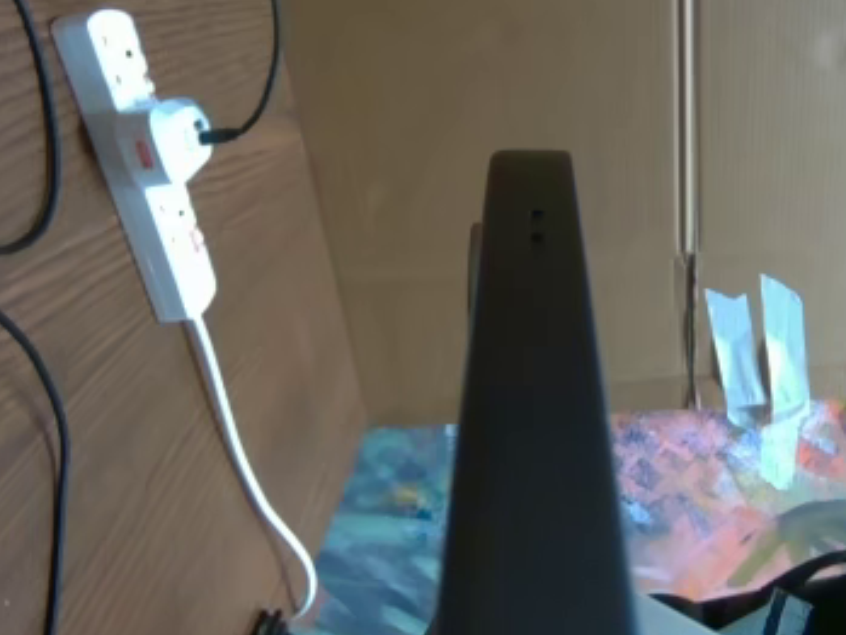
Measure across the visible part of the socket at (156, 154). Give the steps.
Physical span ≈ 20.2 cm
Edges: (103, 10), (210, 298)
Apparent span = √((210 − 103)² + (298 − 10)²) = 307 px
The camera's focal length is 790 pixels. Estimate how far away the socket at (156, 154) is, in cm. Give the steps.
Distance from the camera = focal length × physical span ÷ apparent span = 790 × 20.2 ÷ 307 = 52.0 cm
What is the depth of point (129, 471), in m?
0.517
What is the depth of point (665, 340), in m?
1.029
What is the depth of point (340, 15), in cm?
85.6
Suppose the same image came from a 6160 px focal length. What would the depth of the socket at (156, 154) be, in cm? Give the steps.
Distance from the camera = focal length × physical span ÷ apparent span = 6160 × 20.2 ÷ 307 = 405.3 cm
